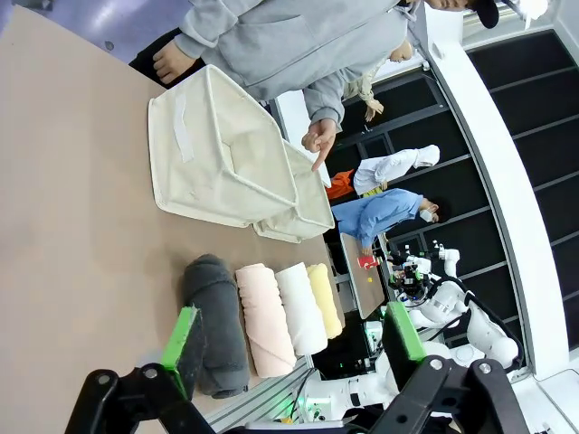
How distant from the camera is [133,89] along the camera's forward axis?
49.6 centimetres

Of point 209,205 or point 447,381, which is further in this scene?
point 209,205

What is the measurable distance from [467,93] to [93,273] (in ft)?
14.175

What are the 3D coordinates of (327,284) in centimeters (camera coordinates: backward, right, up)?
(-90.9, 10.7, -17.6)

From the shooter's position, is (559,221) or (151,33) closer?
(151,33)

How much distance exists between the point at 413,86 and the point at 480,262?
7.891 ft

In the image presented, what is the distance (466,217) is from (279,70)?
11.998 feet

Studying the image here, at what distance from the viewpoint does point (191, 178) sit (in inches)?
18.42

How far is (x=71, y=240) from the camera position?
1.050ft

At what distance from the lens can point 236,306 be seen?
1.559 feet

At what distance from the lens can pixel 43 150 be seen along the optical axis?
30.8 cm

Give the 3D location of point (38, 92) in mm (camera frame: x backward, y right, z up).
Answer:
(-308, -321, 166)

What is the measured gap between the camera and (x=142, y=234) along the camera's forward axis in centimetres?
43.4

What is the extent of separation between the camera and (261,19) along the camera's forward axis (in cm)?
64.7

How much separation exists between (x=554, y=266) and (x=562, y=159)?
51.49 inches

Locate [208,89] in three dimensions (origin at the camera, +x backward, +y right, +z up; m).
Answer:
(-0.466, -0.124, 0.203)

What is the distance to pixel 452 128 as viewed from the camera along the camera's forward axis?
144.30 inches

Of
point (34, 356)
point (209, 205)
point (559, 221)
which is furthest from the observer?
point (559, 221)

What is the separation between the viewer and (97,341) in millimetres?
308

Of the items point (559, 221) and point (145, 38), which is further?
point (559, 221)

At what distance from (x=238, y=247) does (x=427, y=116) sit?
12.616 ft

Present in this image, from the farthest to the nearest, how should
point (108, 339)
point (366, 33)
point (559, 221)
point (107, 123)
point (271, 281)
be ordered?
point (559, 221)
point (366, 33)
point (271, 281)
point (107, 123)
point (108, 339)

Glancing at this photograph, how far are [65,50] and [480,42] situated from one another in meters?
4.622
